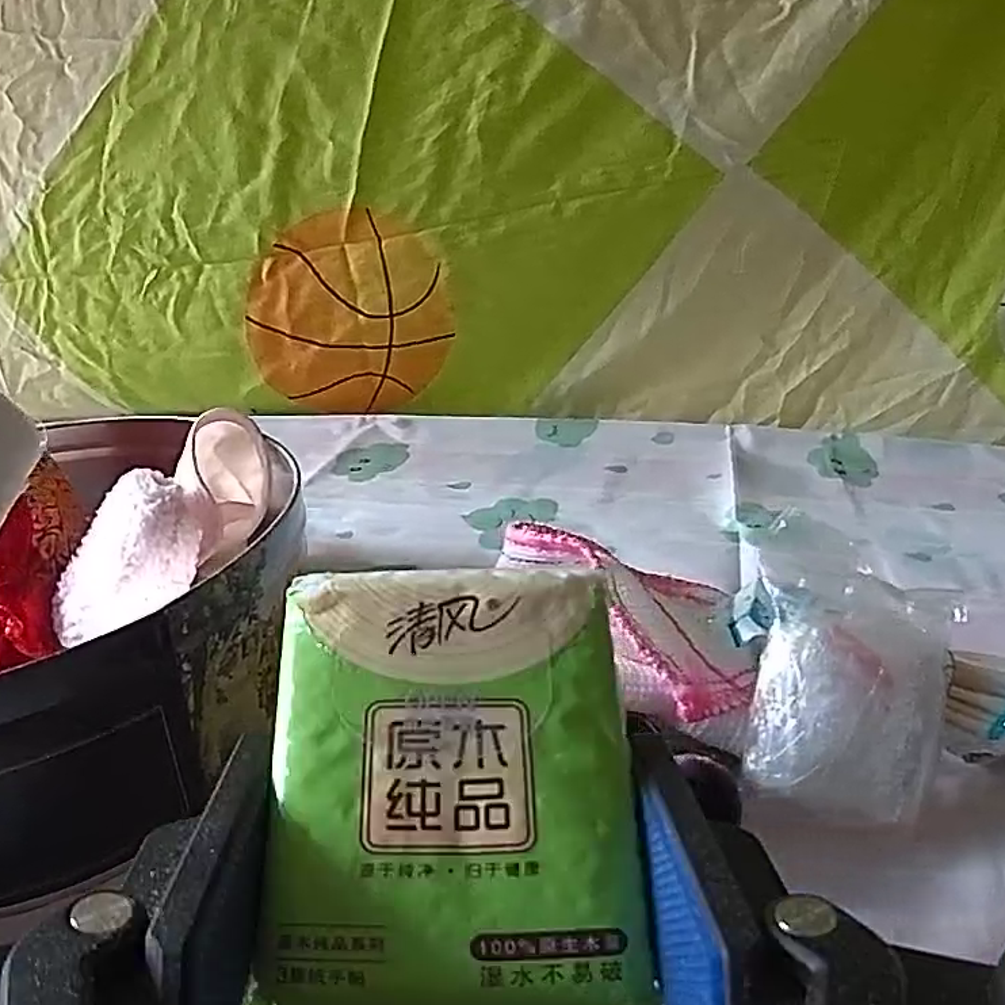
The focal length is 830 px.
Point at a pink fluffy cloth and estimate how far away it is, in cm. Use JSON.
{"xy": [163, 531], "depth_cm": 26.4}
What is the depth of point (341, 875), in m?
0.096
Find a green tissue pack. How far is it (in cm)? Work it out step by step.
Pixel: (455, 844)
Edge pixels: (276, 805), (632, 796)
Span in pixels = sqrt((632 - 276)^2 + (805 - 796)^2) = 356 px
Physical span: about 4.6 cm
Distance = focal length * physical span / span in pixels = 830 * 4.6 / 356 = 10.7 cm
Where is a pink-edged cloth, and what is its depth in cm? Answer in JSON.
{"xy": [681, 667], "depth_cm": 21.0}
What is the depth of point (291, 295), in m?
0.535
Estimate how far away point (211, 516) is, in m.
0.295
